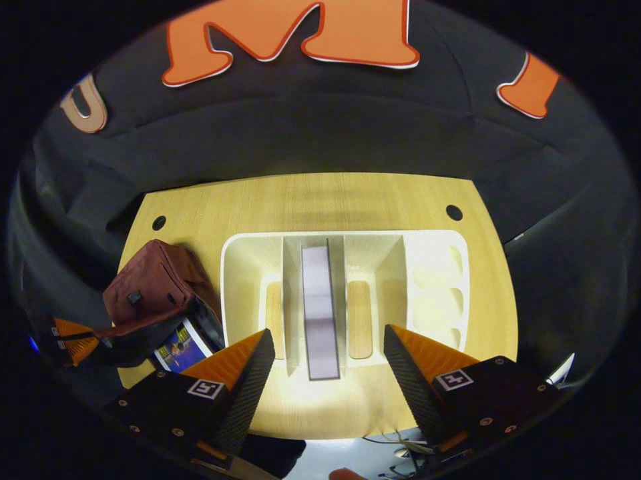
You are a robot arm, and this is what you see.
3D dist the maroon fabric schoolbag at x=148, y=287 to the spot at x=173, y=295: 3 inches
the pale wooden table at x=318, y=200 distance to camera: 21 inches
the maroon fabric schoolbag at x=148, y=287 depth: 13 inches
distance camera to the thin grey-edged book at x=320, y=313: 8 inches
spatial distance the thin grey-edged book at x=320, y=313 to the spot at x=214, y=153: 17 inches
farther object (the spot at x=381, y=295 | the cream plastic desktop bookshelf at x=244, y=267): The spot at x=381, y=295
